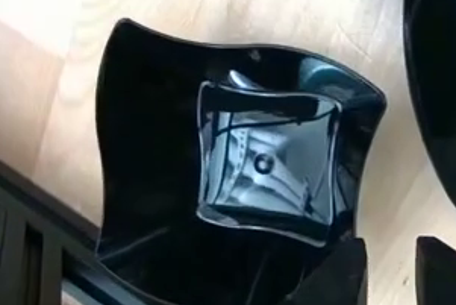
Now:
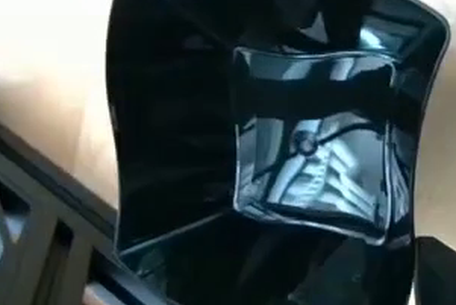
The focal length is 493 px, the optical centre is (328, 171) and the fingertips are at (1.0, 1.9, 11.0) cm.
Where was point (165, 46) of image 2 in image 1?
[148, 85]
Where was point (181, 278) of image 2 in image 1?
[152, 275]
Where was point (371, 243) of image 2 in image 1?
[315, 245]
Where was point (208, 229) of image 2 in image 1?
[176, 234]
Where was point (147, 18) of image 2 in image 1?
[135, 63]
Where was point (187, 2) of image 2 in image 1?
[169, 53]
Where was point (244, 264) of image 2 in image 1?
[211, 265]
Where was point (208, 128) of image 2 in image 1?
[178, 150]
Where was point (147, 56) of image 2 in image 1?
[132, 93]
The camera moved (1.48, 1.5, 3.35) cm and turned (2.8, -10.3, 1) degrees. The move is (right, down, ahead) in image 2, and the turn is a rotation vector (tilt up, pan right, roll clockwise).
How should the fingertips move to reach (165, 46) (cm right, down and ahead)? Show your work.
In image 1: (148, 85)
Lens distortion: small
Corrected for the turn = (148, 85) rotated by (-2.8, 10.3, -1) degrees = (243, 115)
Disparity in x = 243 - 165 = 78 px
Pixels from centre = 243 - 328 = -85 px
Depth = (focal length × move right - pixels from centre × move ahead) / disparity = (493 × 1.48 - (-85) × 3.35) / 78 = (729.64 - (-284.75)) / 78 = 1014.39 / 78 = 13.0 cm
Right of the camera = (x - centre x) × depth / focal length = (165 - 328) × 13.0 / 493 = -4.3 cm
Down from the camera = (y - centre y) × depth / focal length = (46 - 171) × 13.0 / 493 = -3.3 cm
Offset = (right, down, depth) - fingertips = (-4.3, -3.3, 13.0) - (1.0, 1.9, 11.0) = (-5.3, -5.2, 2.0) cm
Between the fingers? no
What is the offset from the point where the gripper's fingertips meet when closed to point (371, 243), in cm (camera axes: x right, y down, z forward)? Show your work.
In image 1: (315, 245)
Lens distortion: small
Corrected for the turn = (315, 245) rotated by (-2.8, 10.3, -1) degrees = (406, 270)
Disparity in x = 406 - 371 = 35 px
Pixels from centre = 406 - 328 = 78 px
Depth = (focal length × move right - pixels from centre × move ahead) / disparity = (493 × 1.48 - 78 × 3.35) / 35 = (729.64 - 261.3) / 35 = 468.34 / 35 = 13.4 cm
Right of the camera = (x - centre x) × depth / focal length = (371 - 328) × 13.4 / 493 = 1.2 cm
Down from the camera = (y - centre y) × depth / focal length = (243 - 171) × 13.4 / 493 = 2.0 cm
Offset = (right, down, depth) - fingertips = (1.2, 2.0, 13.4) - (1.0, 1.9, 11.0) = (0.2, 0.1, 2.4) cm
Between the fingers? no
